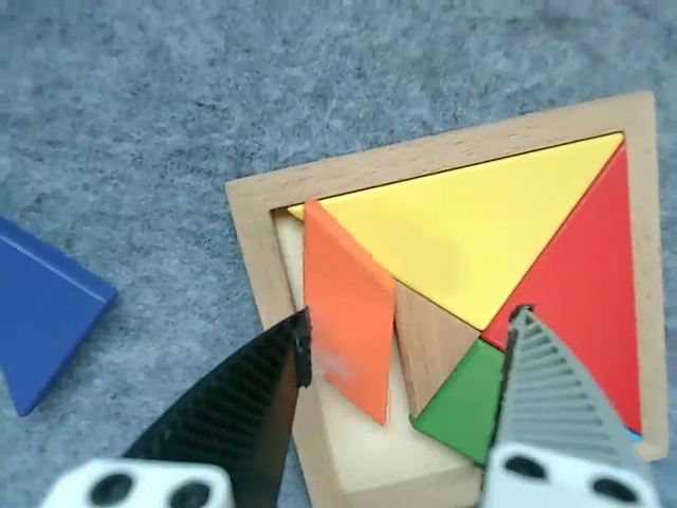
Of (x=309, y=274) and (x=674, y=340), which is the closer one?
(x=309, y=274)

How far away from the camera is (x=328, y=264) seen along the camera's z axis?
13.3 centimetres

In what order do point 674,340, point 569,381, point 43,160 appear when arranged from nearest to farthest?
point 569,381 → point 43,160 → point 674,340

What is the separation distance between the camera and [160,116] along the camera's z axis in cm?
13.2

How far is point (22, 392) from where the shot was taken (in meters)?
0.138

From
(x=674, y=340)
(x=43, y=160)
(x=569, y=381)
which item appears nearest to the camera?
(x=569, y=381)

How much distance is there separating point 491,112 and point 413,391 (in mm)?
86

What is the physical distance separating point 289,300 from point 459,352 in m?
0.054

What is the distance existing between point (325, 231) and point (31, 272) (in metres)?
0.080

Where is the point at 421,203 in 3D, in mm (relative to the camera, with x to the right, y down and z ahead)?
(23, -14, 134)

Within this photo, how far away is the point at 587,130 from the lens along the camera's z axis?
132 millimetres

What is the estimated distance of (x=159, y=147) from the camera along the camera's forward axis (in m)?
0.134

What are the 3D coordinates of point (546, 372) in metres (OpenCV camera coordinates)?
(0.042, 0.024, 0.096)

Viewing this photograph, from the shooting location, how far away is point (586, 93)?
0.455 ft

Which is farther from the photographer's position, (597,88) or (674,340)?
(674,340)

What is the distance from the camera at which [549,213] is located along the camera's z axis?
136 mm

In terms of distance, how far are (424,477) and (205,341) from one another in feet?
0.282

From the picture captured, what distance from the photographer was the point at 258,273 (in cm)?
13.8

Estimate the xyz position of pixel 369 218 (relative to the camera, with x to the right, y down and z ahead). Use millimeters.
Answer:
(9, -10, 134)

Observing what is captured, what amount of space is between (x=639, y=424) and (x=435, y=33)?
0.138 metres

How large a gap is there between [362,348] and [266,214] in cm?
4.8

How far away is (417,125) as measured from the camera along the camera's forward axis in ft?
0.449
